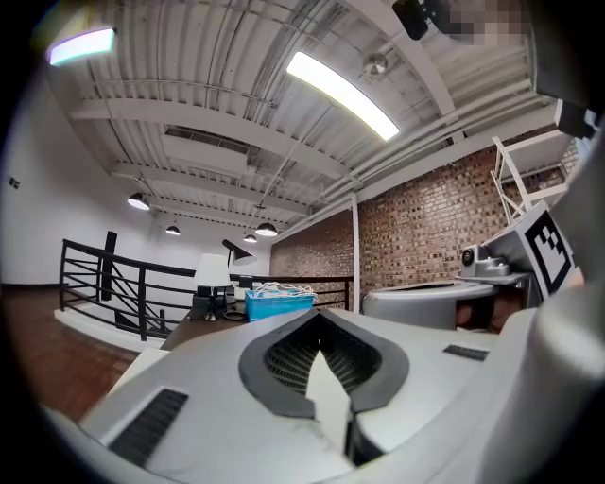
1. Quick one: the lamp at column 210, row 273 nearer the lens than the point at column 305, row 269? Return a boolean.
True
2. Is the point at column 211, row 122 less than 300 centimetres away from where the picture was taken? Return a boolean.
True
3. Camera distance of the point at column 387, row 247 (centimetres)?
197.0 centimetres
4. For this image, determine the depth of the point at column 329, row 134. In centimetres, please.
174.2 centimetres
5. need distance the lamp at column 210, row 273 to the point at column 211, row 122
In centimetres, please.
186.5 centimetres
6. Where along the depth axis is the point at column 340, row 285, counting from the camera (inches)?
99.0 inches
